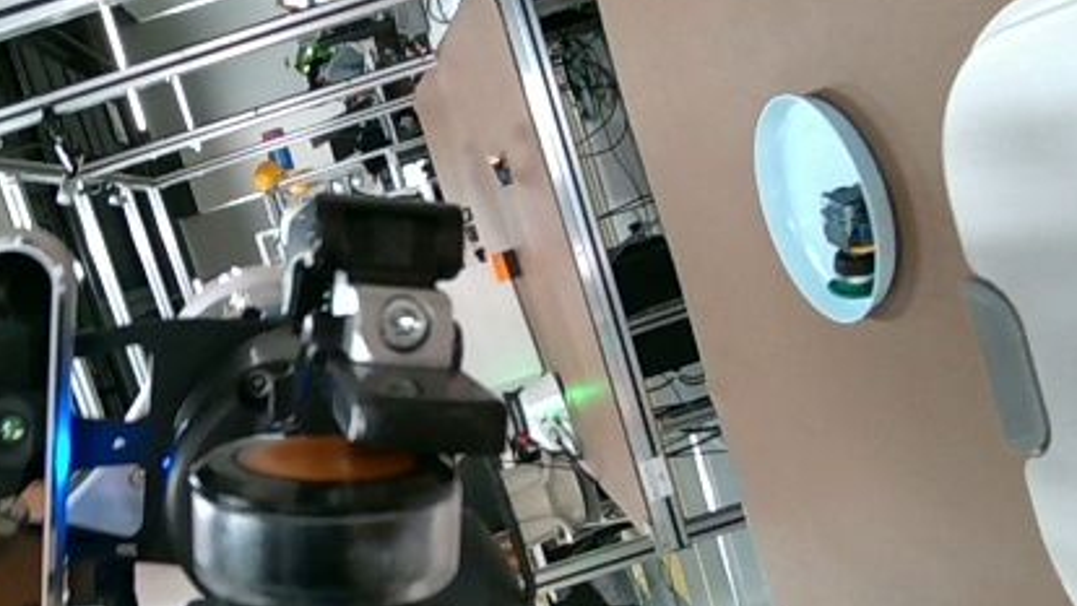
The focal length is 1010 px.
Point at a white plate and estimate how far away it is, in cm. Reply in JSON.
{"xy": [807, 149], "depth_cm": 77.0}
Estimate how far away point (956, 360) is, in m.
0.678
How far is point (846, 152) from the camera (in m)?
0.708
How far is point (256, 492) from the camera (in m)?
0.132
